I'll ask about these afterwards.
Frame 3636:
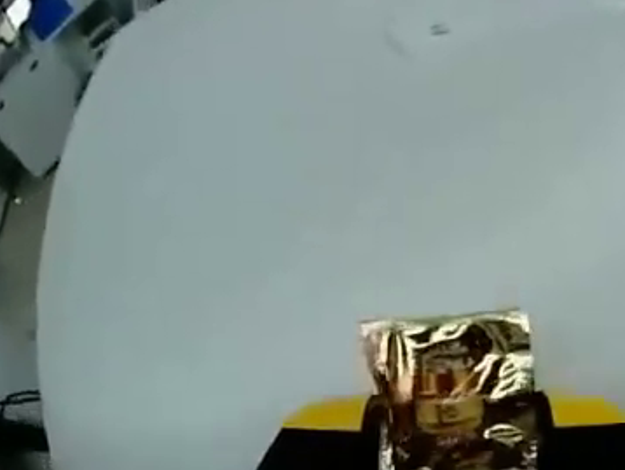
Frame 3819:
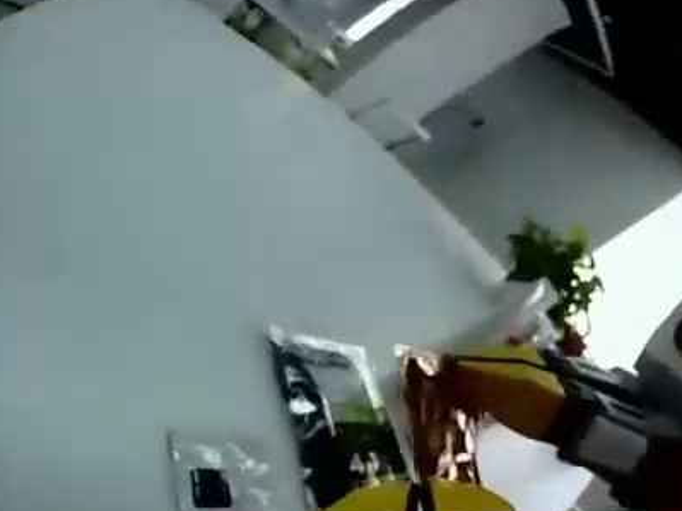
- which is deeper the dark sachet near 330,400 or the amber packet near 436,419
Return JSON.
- {"estimate": "dark sachet"}
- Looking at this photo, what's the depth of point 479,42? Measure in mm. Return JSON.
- {"estimate_mm": 2306}
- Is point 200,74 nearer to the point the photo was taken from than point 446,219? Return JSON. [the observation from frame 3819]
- {"estimate": true}
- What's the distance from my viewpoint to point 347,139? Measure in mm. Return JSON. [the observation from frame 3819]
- {"estimate_mm": 922}
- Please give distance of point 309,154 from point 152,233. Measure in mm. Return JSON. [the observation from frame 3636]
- {"estimate_mm": 144}
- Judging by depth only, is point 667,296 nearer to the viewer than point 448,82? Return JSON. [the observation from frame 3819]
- {"estimate": true}
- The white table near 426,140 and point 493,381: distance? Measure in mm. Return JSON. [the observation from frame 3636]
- {"estimate_mm": 165}
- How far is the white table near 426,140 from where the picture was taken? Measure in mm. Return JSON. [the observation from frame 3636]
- {"estimate_mm": 229}
